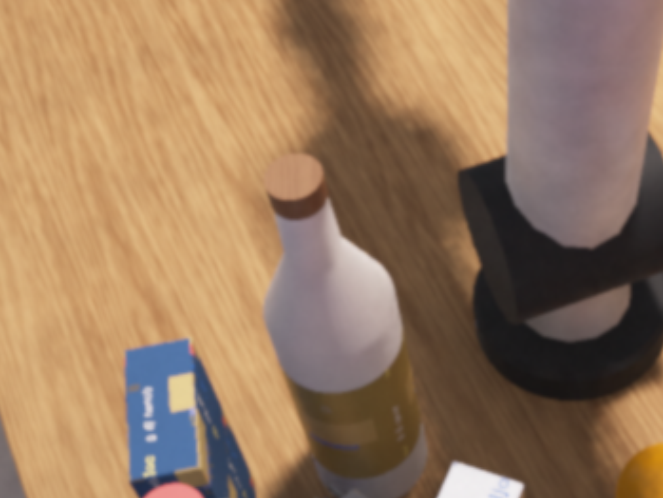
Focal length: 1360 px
**How far is pixel (593, 339) from me, looking through this camera (centimeters)?**
~91.2 centimeters

**Is pixel (483, 462) nearer the camera than pixel (494, 120) is? Write 1 for yes and 0 for no.**
1

**What's nearer the camera in this picture, pixel (549, 170) or pixel (479, 229)?**
Pixel (549, 170)

**What is the depth value of pixel (504, 325) (centimeters)?**
~93.0 centimeters

**What's the depth to pixel (378, 485) (centimeters)?**
~88.3 centimeters

